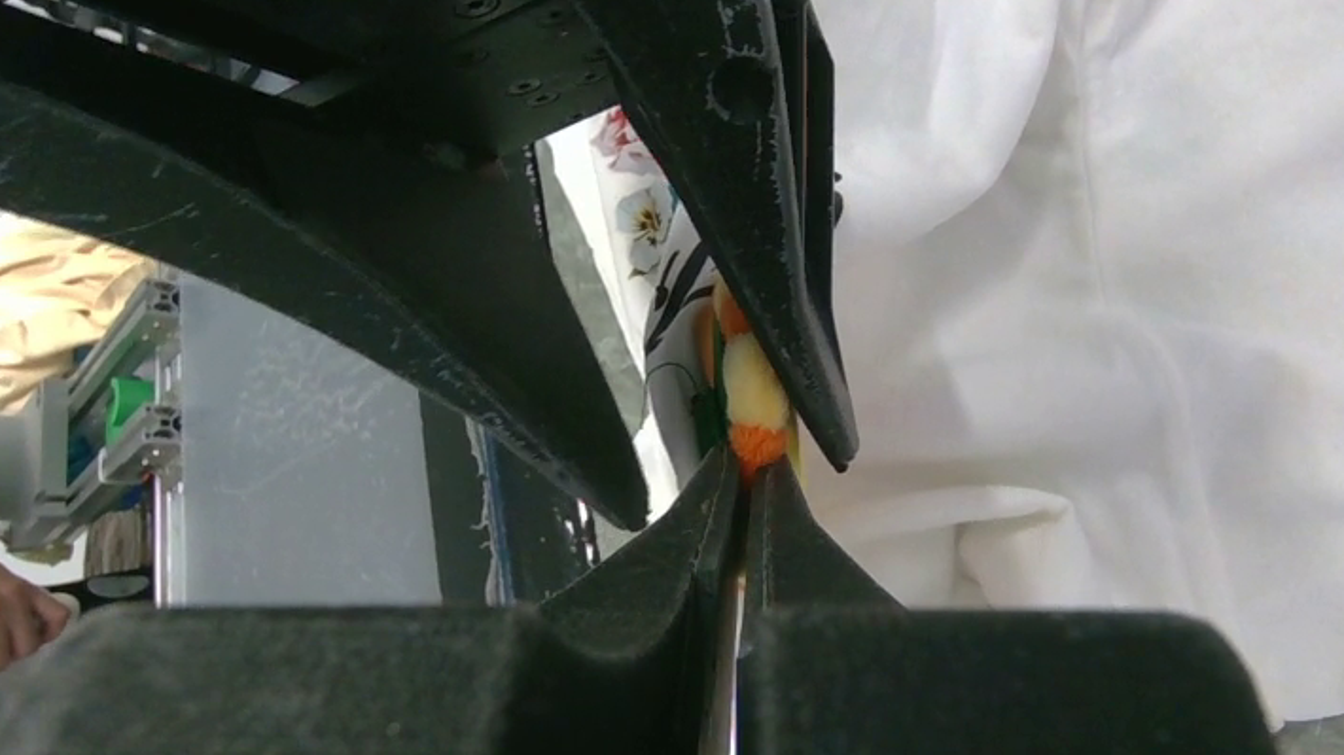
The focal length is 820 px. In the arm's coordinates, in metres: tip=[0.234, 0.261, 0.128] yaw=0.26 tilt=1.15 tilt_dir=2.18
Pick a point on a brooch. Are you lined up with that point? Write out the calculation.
Brooch: pixel (756, 411)
Where the gripper would land if it went straight down: (990, 479)
Error right in the picture ≈ 0.008 m (measured in the arm's xy plane; from this camera angle, the point appears left of the landing spot)
Error up in the picture ≈ 0.009 m
Picture right, in the arm's axes = (cos(yaw), sin(yaw)) = (cos(0.26), sin(0.26)) = (0.966, 0.257)
Picture up, in the arm's axes = (-sin(yaw), cos(yaw)) = (-0.257, 0.966)
Move = error right · picture right + error up · picture up = 0.008 · (0.966, 0.257) + 0.009 · (-0.257, 0.966) = (0.005, 0.011) m
New position = tip + move = (0.234, 0.261) + (0.005, 0.011) = (0.239, 0.272) m
Distance to move = √(0.005² + 0.011²) = 0.012 m
Lined up (within 0.02 m)? 0.012 < 0.02, so yes
